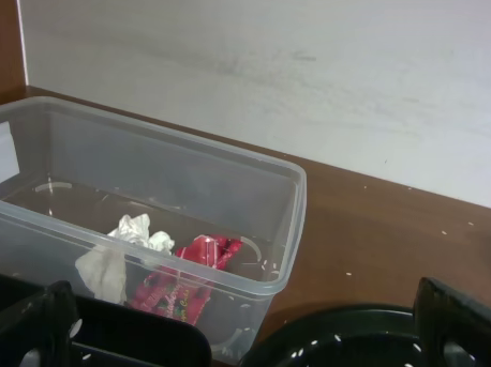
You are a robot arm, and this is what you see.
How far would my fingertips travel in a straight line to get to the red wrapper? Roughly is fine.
16 cm.

